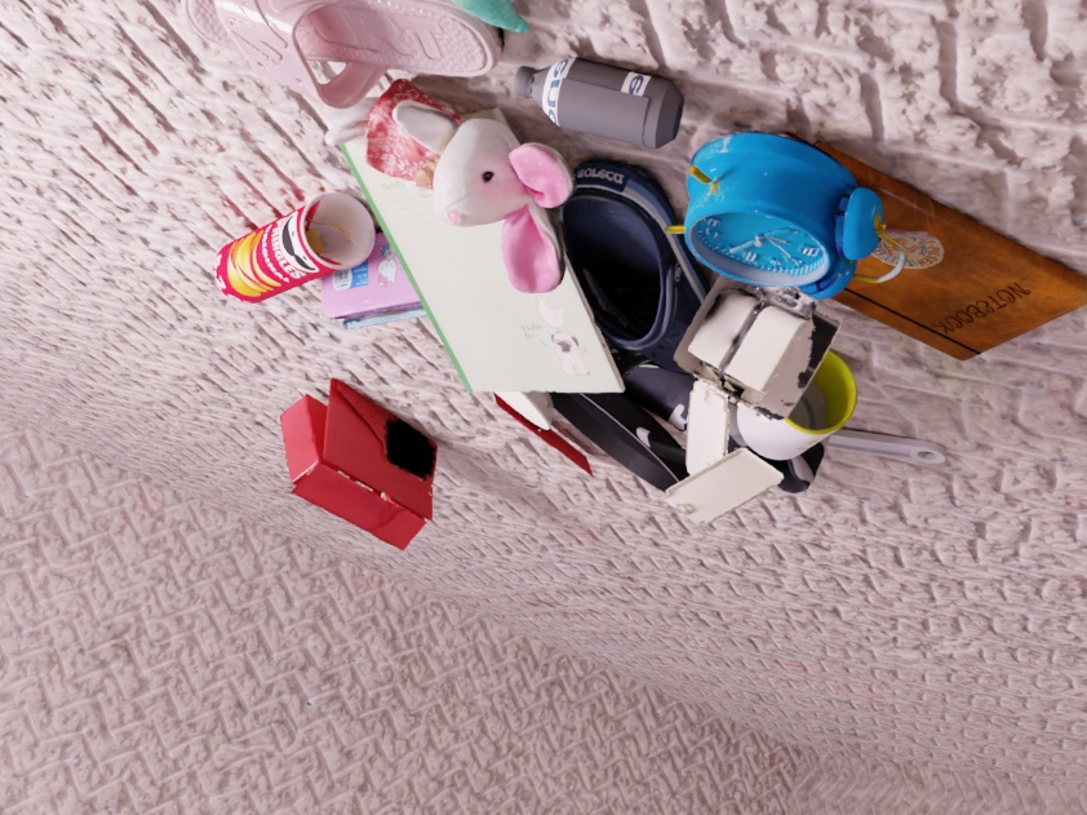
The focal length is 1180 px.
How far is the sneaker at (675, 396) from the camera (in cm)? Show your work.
Edges: (623, 394), (823, 458)
Actual size across the view ≈ 20.6 cm
Size in the image = √((823 − 623)² + (458 − 394)²) = 210 px
Distance from the camera = focal length × actual size / size in the image = 1180 × 20.6 / 210 = 115.8 cm
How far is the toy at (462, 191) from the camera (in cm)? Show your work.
Edges: (341, 112), (559, 284)
Actual size across the view ≈ 19.8 cm
Size in the image = √((559 − 341)² + (284 − 112)²) = 278 px
Distance from the camera = focal length × actual size / size in the image = 1180 × 19.8 / 278 = 84.0 cm
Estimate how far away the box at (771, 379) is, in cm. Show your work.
Edges: (777, 290), (694, 522)
Actual size across the view ≈ 19.0 cm
Size in the image = √((777 − 694)² + (522 − 290)²) = 246 px
Distance from the camera = focal length × actual size / size in the image = 1180 × 19.0 / 246 = 91.1 cm
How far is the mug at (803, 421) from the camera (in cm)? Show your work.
Edges: (742, 443), (854, 376)
Actual size across the view ≈ 12.0 cm
Size in the image = √((854 − 742)² + (443 − 376)²) = 131 px
Distance from the camera = focal length × actual size / size in the image = 1180 × 12.0 / 131 = 108.1 cm
